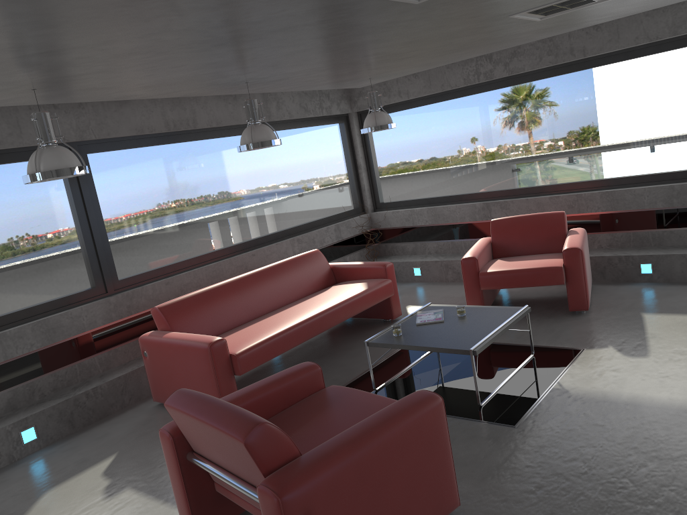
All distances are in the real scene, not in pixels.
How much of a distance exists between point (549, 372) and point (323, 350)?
2320mm

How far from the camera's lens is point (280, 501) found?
7.68 ft

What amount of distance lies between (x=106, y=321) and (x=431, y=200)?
4.62 metres

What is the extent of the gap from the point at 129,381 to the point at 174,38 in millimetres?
3515

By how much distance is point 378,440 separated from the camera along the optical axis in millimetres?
2673

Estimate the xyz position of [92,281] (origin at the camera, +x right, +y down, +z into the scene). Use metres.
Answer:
(-2.42, 0.24, 5.73)

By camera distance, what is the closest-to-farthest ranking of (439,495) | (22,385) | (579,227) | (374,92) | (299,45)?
(439,495) → (299,45) → (22,385) → (374,92) → (579,227)

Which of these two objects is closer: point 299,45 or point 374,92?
point 299,45

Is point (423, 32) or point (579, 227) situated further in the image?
point (579, 227)

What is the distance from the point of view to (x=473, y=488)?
3.27m

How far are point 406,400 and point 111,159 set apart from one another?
14.2 feet

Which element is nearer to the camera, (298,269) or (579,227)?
(298,269)

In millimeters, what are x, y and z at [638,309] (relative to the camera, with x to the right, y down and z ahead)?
(2765, 488, 5579)

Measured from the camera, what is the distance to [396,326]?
15.8 feet

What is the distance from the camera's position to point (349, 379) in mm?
5166

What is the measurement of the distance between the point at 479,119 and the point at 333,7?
197 inches

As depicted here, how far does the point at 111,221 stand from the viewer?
590 cm

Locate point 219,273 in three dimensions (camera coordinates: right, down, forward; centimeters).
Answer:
(-141, 19, 672)

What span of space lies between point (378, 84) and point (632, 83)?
325 cm

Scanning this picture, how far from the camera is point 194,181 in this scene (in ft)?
21.9

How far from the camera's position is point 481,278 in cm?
594

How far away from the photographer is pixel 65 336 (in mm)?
5376

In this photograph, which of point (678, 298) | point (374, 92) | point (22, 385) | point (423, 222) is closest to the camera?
point (22, 385)
